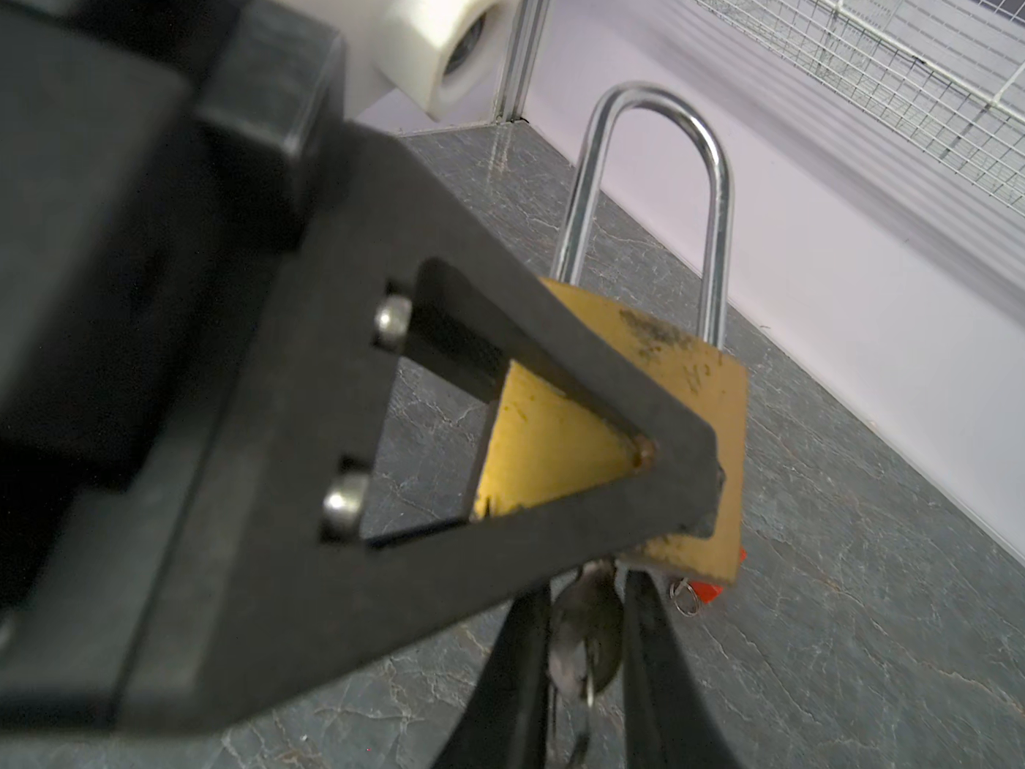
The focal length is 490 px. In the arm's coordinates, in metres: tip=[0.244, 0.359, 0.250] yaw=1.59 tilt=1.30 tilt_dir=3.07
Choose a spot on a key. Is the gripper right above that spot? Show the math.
Key: pixel (587, 628)
Going straight down, the gripper lands at: (577, 600)
Offset right in the image: about -0.001 m
Offset up in the image: about -0.007 m
Image right, in the arm's axes = (cos(yaw), sin(yaw)) = (cos(1.59), sin(1.59)) = (-0.019, 1.000)
Image up, in the arm's axes = (-sin(yaw), cos(yaw)) = (-1.000, -0.019)
Move = offset right * image right + offset up * image up = -0.001 * (-0.019, 1.000) + (-0.007) * (-1.000, -0.019) = (0.007, -0.001) m
Goal = tip + move = (0.244, 0.359) + (0.007, -0.001) = (0.251, 0.358) m
Distance to move = sqrt(0.007^2 + (-0.001)^2) = 0.007 m
Lined up (within 0.02 m)? 0.007 < 0.02, so yes
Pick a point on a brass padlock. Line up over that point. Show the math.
Brass padlock: pixel (701, 385)
Going straight down, the gripper lands at: (577, 600)
Offset right in the image: about 0.019 m
Offset up in the image: about 0.033 m
Image right, in the arm's axes = (cos(yaw), sin(yaw)) = (cos(1.59), sin(1.59)) = (-0.019, 1.000)
Image up, in the arm's axes = (-sin(yaw), cos(yaw)) = (-1.000, -0.019)
Move = offset right * image right + offset up * image up = 0.019 * (-0.019, 1.000) + 0.033 * (-1.000, -0.019) = (-0.033, 0.018) m
Goal = tip + move = (0.244, 0.359) + (-0.033, 0.018) = (0.211, 0.377) m
Distance to move = sqrt((-0.033)^2 + 0.018^2) = 0.038 m
Already lined up (within 0.02 m)? 0.038 >= 0.02, so no
